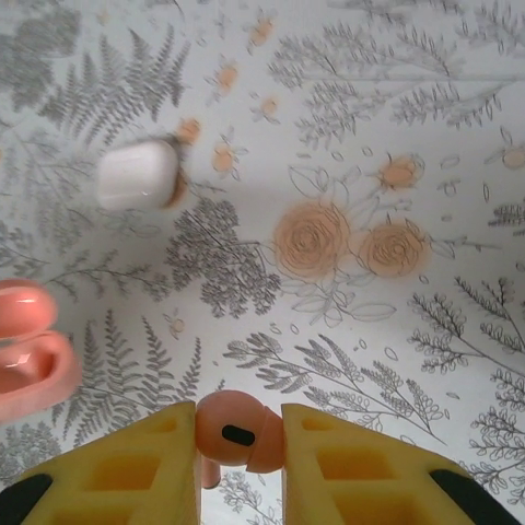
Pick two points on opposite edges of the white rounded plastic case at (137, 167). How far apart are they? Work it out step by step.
Physical span ≈ 4.3 cm
Edge pixels: (136, 143), (139, 209)
Span in pixels = √((139 - 136)² + (209 - 143)²) = 66 px
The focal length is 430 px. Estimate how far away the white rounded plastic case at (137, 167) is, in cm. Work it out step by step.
Distance from the camera = focal length × physical span / span in pixels = 430 × 4.3 / 66 = 28.0 cm
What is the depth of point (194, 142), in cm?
27.7
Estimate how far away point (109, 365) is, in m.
0.270
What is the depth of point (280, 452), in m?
0.081
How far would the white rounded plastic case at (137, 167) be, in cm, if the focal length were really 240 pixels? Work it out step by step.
Distance from the camera = focal length × physical span / span in pixels = 240 × 4.3 / 66 = 15.6 cm
